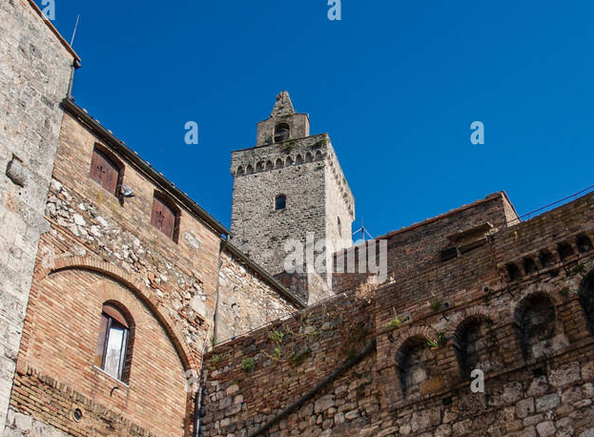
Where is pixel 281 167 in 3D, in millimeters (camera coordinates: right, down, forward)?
(-691, -2341, 41607)

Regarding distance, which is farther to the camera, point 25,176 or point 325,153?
point 325,153

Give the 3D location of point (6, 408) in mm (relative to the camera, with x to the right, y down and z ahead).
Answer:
(-3516, 2305, 10666)

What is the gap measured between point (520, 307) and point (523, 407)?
1318 millimetres

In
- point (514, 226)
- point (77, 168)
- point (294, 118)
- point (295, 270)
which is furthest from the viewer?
point (294, 118)

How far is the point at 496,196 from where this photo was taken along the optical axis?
2043 cm

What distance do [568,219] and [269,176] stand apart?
30749 mm

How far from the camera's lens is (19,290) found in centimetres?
1160

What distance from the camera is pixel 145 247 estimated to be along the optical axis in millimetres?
14470

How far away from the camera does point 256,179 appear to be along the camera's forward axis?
41637mm

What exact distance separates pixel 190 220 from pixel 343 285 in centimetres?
1266

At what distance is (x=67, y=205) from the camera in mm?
13206

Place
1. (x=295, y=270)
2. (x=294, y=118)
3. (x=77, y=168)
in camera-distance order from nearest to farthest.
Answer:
(x=77, y=168) < (x=295, y=270) < (x=294, y=118)

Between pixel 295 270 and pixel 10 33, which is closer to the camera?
pixel 10 33

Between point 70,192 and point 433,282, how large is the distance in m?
5.55

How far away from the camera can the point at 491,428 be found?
10.6 m

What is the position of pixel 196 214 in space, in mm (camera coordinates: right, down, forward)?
(-1814, -64, 16222)

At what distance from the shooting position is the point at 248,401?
13.6 m

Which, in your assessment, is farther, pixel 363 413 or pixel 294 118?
pixel 294 118

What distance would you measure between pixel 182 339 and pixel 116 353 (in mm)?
1515

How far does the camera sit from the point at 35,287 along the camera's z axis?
39.4 ft

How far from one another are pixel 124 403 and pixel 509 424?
5.56 meters

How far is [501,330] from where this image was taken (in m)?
11.1
